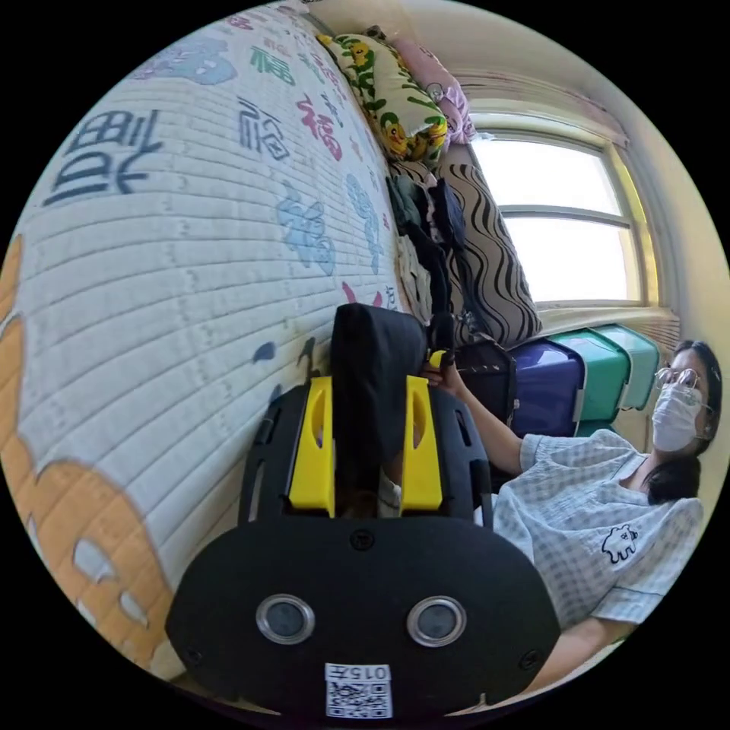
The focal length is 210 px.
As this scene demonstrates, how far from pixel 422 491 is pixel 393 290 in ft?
1.369

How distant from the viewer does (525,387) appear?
747 mm

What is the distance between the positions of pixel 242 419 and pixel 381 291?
1.002 feet

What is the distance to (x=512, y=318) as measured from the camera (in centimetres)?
89.9

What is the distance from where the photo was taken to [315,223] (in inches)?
6.54

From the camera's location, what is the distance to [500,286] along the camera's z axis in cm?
87.4

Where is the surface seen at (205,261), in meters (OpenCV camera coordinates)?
(-0.080, -0.054, 0.077)

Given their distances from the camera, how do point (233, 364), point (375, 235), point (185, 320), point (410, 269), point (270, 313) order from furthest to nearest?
point (410, 269) → point (375, 235) → point (270, 313) → point (233, 364) → point (185, 320)

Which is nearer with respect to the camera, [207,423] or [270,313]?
[207,423]

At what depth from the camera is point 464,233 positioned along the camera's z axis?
28.96 inches

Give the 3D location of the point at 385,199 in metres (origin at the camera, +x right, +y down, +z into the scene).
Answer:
(0.043, -0.482, 0.479)

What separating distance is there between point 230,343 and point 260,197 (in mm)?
105

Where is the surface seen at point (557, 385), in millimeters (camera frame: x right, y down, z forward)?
(804, 58, 698)

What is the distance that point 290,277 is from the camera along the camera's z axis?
0.452ft

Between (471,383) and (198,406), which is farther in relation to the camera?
(471,383)

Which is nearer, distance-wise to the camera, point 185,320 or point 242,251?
point 185,320

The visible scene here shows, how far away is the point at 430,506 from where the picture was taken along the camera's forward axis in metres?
0.060

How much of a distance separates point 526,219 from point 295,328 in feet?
5.928

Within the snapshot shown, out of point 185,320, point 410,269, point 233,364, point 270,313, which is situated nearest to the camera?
point 185,320

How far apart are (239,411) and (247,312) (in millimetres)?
53

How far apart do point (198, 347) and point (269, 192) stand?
123 mm

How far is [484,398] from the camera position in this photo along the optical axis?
0.766 metres

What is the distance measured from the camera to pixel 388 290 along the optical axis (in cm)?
39.1
